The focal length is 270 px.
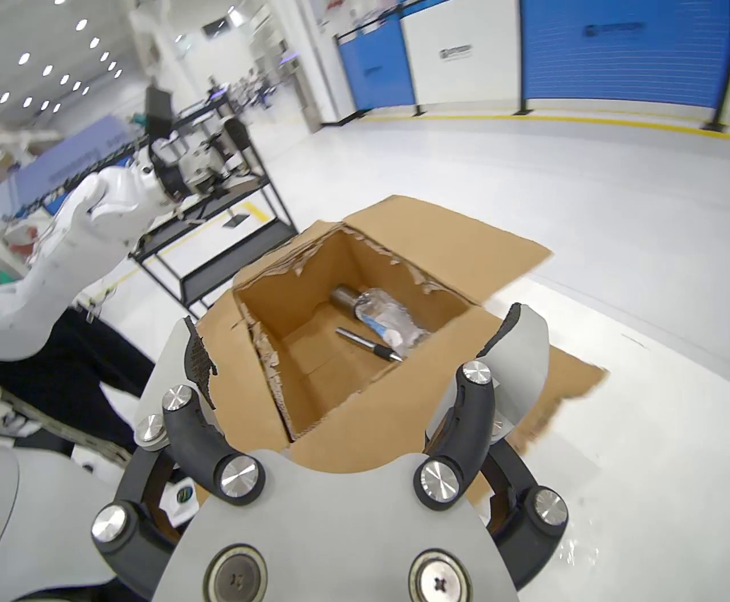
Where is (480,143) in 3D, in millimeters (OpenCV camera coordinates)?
(1131, -1292, 2283)

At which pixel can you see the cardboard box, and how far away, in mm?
(455, 250), 362 mm

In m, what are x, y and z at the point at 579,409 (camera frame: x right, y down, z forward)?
(0.288, 0.145, 0.321)

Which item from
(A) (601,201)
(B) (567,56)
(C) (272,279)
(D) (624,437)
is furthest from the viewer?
(B) (567,56)

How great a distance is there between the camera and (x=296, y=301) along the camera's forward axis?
551 mm

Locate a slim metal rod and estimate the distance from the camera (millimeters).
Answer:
(365, 343), 483 millimeters

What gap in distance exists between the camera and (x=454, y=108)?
10.092 feet

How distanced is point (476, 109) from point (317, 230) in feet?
10.931

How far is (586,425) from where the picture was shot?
308 millimetres

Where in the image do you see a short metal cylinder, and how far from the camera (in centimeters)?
[344,297], 54.9 centimeters

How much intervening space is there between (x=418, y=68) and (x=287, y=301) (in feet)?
12.720

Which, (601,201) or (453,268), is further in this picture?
(601,201)

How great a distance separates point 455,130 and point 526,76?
732 millimetres

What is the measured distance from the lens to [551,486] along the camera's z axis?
28.5cm

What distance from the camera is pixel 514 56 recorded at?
2.241 meters

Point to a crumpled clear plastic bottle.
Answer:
[390,322]

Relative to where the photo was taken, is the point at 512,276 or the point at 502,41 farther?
the point at 502,41

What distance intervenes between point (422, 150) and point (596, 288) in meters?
2.065

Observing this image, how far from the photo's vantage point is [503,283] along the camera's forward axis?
0.301 metres

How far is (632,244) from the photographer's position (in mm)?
1127

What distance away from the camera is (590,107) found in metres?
2.016
